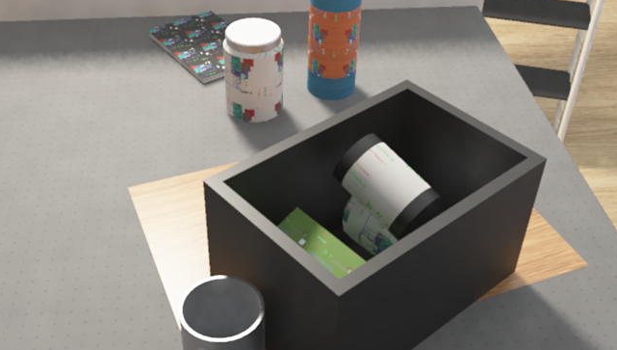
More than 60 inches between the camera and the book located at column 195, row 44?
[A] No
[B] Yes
A
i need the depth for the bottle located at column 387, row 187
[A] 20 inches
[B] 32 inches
B
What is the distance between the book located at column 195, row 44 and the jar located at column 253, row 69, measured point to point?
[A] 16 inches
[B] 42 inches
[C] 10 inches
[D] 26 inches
C
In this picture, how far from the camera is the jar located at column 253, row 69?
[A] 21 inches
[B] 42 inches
B
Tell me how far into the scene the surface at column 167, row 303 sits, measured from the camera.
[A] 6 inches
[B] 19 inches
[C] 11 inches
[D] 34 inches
D
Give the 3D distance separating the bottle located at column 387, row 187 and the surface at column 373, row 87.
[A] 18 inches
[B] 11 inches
A
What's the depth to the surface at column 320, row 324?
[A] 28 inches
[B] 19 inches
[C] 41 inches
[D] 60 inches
A
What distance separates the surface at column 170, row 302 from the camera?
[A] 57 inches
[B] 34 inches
B
